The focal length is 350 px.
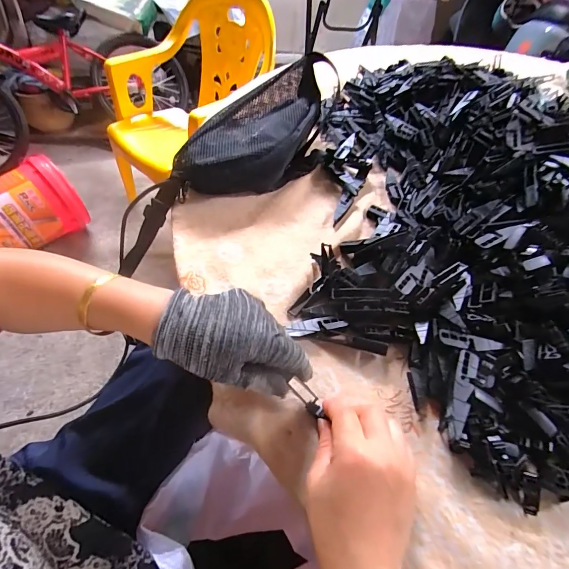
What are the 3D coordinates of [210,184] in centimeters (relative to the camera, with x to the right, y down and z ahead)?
(-9.6, -12.9, 44.5)

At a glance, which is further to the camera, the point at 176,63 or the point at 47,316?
the point at 176,63

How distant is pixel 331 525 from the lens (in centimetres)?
21.6

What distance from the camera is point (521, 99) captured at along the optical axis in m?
0.49

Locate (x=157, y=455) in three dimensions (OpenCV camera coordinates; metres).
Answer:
(-0.149, 0.200, 0.396)

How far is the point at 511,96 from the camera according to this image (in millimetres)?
492

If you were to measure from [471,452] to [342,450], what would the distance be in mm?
135

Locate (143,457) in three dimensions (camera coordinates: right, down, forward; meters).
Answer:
(-0.161, 0.196, 0.385)

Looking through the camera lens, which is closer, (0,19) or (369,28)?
(0,19)

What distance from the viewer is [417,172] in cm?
49.6

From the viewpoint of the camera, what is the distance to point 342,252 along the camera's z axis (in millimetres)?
415

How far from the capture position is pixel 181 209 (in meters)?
0.45

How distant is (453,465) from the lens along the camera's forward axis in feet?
0.94

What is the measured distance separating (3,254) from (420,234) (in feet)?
1.33

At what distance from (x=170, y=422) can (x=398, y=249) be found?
0.33 metres

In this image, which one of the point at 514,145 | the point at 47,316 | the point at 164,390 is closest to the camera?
the point at 47,316

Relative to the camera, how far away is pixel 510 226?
37.4cm

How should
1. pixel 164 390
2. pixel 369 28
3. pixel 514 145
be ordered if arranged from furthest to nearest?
pixel 369 28 → pixel 514 145 → pixel 164 390

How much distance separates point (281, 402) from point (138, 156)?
1139mm

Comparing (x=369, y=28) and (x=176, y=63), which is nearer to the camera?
(x=176, y=63)

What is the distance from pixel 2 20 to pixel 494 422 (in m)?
2.13

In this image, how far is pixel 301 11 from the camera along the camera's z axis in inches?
71.73

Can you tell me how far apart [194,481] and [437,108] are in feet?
2.22
